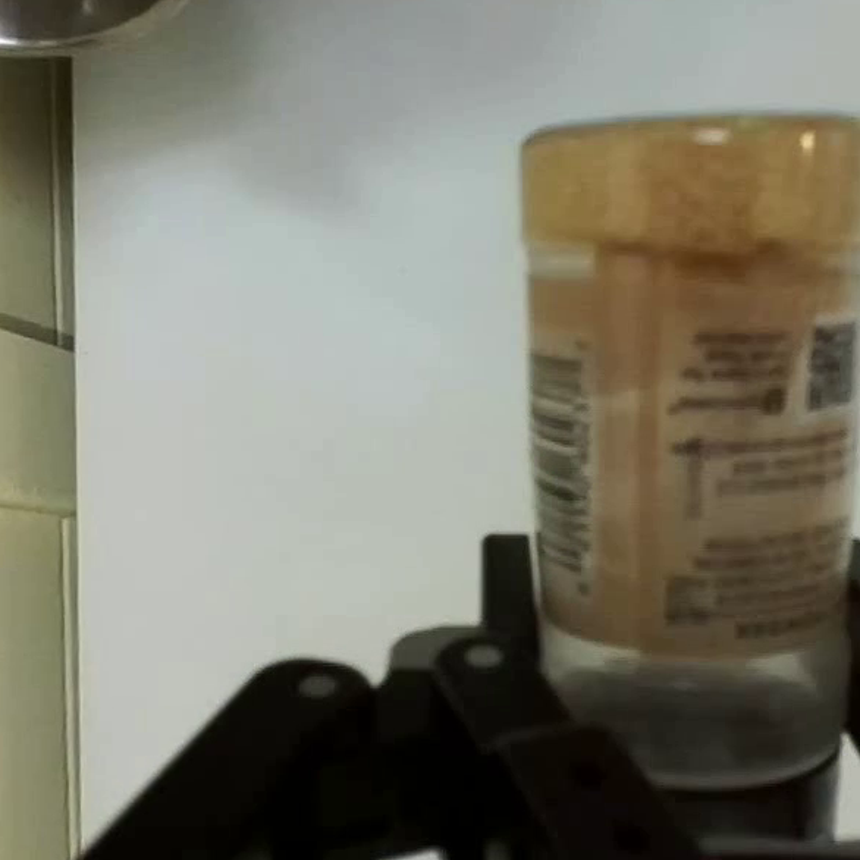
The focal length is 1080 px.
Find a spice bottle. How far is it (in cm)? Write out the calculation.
Location: (697, 426)
Opposite edges: (699, 116), (699, 790)
Apparent size = 790 - 116 = 674 px
Physical size: about 8.0 cm
Distance from the camera = focal length * physical size / apparent size = 1080 * 8.0 / 674 = 12.8 cm
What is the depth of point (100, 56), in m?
0.612
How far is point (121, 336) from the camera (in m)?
0.595
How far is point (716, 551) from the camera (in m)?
0.128
